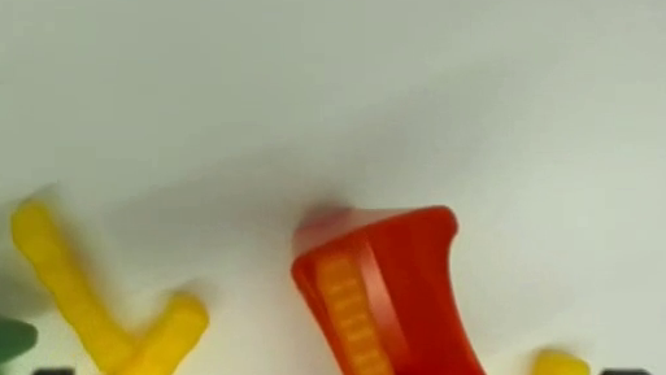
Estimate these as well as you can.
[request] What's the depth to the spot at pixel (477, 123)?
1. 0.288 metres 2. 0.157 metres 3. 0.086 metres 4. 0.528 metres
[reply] 1.
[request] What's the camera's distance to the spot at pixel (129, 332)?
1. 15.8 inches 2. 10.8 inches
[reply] 2.
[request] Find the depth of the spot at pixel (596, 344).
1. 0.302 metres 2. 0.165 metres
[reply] 1.
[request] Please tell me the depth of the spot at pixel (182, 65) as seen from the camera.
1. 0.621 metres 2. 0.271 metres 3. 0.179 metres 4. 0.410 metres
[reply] 2.
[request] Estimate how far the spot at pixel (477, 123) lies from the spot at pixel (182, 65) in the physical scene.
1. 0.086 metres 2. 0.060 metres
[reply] 1.
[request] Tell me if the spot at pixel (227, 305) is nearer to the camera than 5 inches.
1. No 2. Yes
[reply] 1.
